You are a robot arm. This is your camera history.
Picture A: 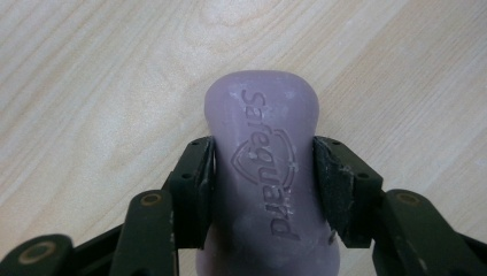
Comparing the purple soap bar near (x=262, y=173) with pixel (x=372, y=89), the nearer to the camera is the purple soap bar near (x=262, y=173).
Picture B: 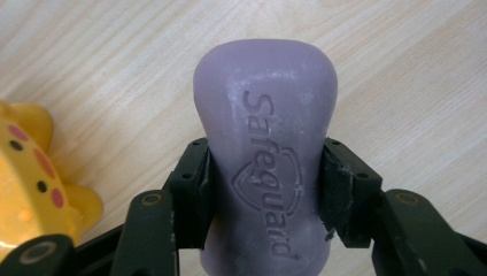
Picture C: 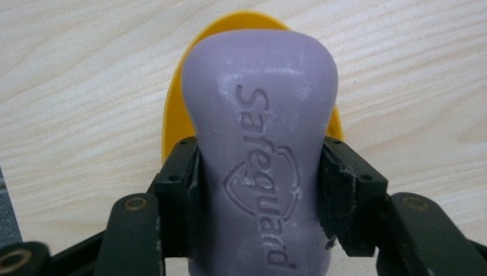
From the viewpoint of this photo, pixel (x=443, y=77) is 169 mm away.
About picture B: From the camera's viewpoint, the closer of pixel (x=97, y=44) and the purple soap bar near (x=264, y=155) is the purple soap bar near (x=264, y=155).
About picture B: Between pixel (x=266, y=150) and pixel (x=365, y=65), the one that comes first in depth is pixel (x=266, y=150).
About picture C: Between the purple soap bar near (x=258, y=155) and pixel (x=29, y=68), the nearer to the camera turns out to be the purple soap bar near (x=258, y=155).
